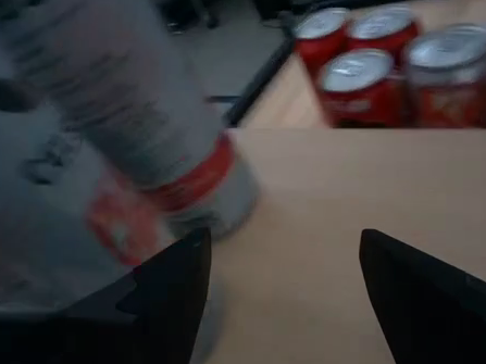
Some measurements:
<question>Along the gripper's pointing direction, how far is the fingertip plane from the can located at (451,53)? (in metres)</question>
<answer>That'd be 0.161 m.</answer>
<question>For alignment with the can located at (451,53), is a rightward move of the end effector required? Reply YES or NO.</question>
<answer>YES</answer>
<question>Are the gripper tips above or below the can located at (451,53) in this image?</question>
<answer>In the image, the gripper tips are below the can located at (451,53).</answer>
